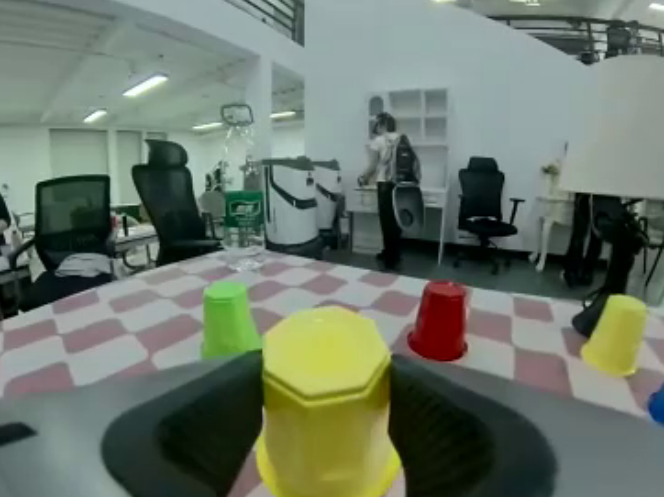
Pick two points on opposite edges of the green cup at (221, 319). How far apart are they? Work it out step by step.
True size ≈ 5.6 cm
Edge pixels: (202, 319), (254, 319)
Size in the image = 254 − 202 = 52 px
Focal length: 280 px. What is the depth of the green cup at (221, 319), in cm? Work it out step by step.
Distance = focal length × true size ÷ size in the image = 280 × 5.6 ÷ 52 = 30.2 cm
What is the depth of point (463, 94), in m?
2.80
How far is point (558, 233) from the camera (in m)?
2.59
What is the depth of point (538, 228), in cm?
270.9
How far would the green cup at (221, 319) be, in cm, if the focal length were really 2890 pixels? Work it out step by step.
Distance = focal length × true size ÷ size in the image = 2890 × 5.6 ÷ 52 = 311.2 cm
